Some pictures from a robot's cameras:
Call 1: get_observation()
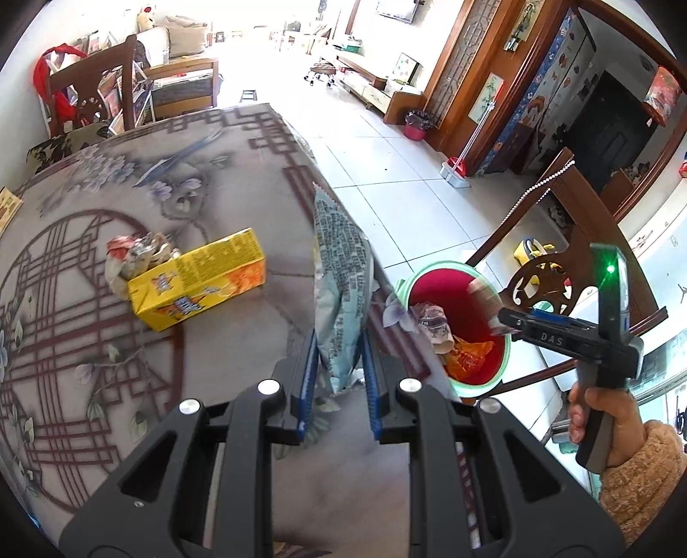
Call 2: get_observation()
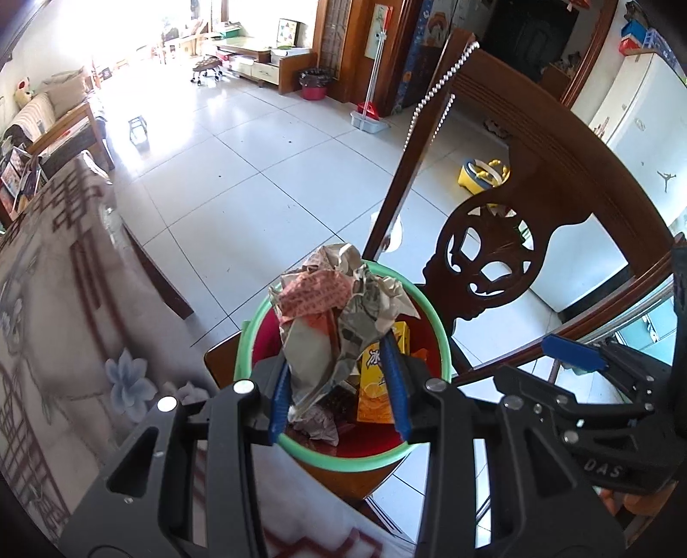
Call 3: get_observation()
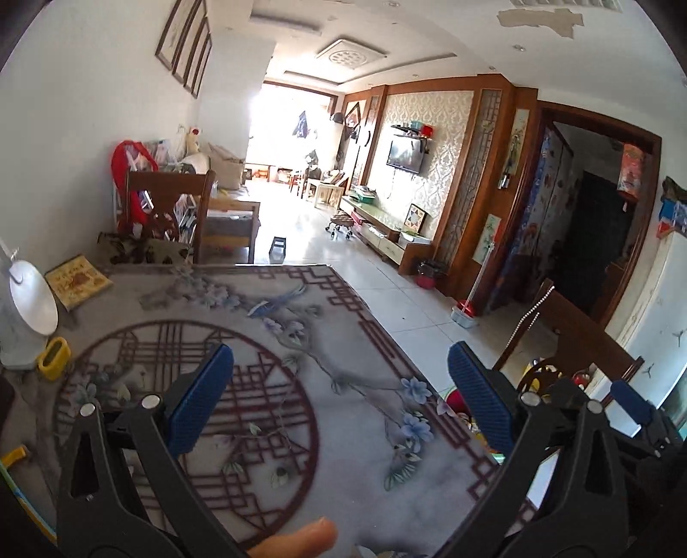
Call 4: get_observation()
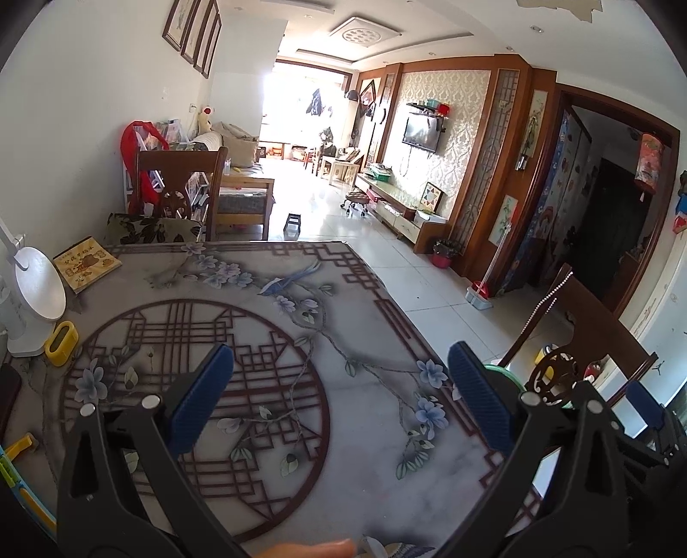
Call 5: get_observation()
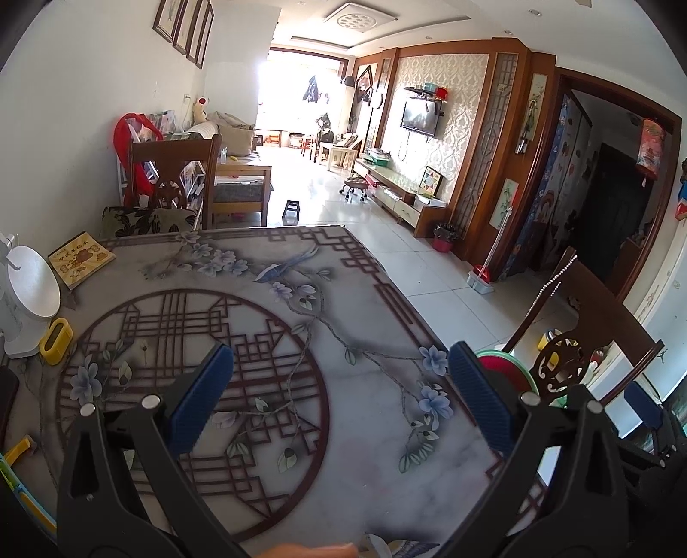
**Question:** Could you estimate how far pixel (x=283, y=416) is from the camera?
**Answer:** Roughly 29.6cm from the viewpoint.

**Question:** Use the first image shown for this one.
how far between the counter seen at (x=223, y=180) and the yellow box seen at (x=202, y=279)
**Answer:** Approximately 21.1cm.

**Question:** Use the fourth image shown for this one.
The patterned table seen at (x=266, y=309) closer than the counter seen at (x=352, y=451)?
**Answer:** Nope.

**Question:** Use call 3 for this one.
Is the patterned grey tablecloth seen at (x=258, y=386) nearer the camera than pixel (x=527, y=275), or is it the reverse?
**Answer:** It's the patterned grey tablecloth seen at (x=258, y=386).

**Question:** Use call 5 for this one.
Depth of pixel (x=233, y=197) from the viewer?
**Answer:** The camera is 203.6cm from pixel (x=233, y=197).

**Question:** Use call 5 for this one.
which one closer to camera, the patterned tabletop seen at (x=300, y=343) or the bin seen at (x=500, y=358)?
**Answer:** The patterned tabletop, I think.

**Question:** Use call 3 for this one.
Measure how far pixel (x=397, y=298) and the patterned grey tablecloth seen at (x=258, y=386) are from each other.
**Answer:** I'd say 209.4cm.

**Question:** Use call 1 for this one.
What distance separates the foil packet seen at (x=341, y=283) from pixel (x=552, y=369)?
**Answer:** Around 59.9cm, point to point.

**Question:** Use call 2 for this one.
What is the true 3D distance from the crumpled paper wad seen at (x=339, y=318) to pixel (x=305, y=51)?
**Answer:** Roughly 260.0cm.

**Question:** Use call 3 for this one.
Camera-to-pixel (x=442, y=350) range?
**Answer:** Somewhere near 179.4cm.

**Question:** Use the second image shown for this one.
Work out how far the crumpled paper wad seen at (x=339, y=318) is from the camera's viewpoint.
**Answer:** It's 10.4cm away.

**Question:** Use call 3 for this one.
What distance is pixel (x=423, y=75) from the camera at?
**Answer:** Close to 269.0cm.

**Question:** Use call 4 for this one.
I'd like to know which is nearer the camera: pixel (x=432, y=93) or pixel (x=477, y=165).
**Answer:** Pixel (x=477, y=165) is the nearer one.

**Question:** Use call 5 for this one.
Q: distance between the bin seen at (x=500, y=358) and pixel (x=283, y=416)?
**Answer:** approx 54.1cm

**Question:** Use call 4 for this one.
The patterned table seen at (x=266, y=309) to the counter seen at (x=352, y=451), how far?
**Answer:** Close to 30.6cm.

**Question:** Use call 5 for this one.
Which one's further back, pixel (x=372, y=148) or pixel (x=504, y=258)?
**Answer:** Pixel (x=372, y=148) is deeper.

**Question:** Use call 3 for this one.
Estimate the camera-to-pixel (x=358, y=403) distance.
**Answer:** Depth: 39.5cm.

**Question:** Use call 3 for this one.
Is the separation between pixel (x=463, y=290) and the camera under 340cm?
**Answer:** Yep.

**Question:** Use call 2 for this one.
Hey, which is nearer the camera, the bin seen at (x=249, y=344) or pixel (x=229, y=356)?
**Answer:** It looks like the bin seen at (x=249, y=344) is nearer.

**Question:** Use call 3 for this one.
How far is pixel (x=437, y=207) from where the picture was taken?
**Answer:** 283.6cm, roughly.

